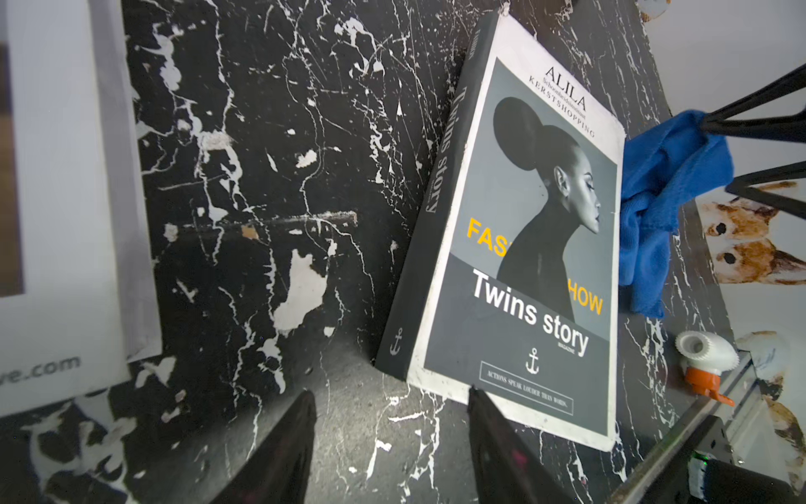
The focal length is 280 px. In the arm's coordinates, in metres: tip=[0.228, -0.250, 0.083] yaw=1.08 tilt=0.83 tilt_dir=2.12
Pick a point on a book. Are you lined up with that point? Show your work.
Book: at (523, 261)
Spot straight below the gripper: (333, 370)
Offset right in the picture ≈ 0.107 m
Offset up in the picture ≈ 0.059 m
Picture right, in the arm's axes = (cos(yaw), sin(yaw)) = (cos(1.08), sin(1.08)) = (0.471, 0.882)
Picture up, in the arm's axes = (-sin(yaw), cos(yaw)) = (-0.882, 0.471)
Move = offset right × picture right + offset up × picture up = 0.107 × (0.471, 0.882) + 0.059 × (-0.882, 0.471) = (-0.002, 0.122) m
Goal = tip + move = (0.228, -0.250) + (-0.002, 0.122) = (0.226, -0.128) m
Length of the move = √((-0.002)² + 0.122²) = 0.122 m
Lined up (within 0.02 m)? 0.122 ≥ 0.02, so no
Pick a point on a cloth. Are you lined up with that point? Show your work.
Cloth: at (663, 187)
Spot straight below the gripper: (333, 370)
Offset right in the picture ≈ 0.337 m
Offset up in the picture ≈ 0.152 m
Picture right, in the arm's axes = (cos(yaw), sin(yaw)) = (cos(1.08), sin(1.08)) = (0.471, 0.882)
Picture up, in the arm's axes = (-sin(yaw), cos(yaw)) = (-0.882, 0.471)
Move = offset right × picture right + offset up × picture up = 0.337 × (0.471, 0.882) + 0.152 × (-0.882, 0.471) = (0.025, 0.369) m
Goal = tip + move = (0.228, -0.250) + (0.025, 0.369) = (0.253, 0.119) m
Length of the move = √(0.025² + 0.369²) = 0.370 m
Lined up (within 0.02 m)? 0.370 ≥ 0.02, so no
